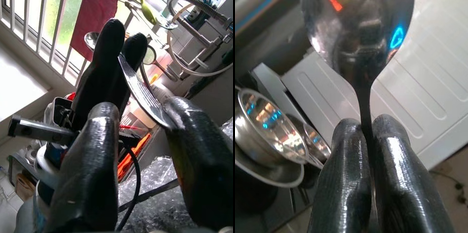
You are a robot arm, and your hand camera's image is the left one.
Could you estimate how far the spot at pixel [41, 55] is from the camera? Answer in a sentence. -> The scene depth at the spot at pixel [41, 55] is 1.182 meters.
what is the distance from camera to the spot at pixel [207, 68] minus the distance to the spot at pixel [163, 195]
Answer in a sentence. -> Depth-wise, the spot at pixel [207, 68] exceeds the spot at pixel [163, 195] by 0.338 meters.
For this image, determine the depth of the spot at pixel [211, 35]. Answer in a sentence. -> The depth of the spot at pixel [211, 35] is 0.579 meters.
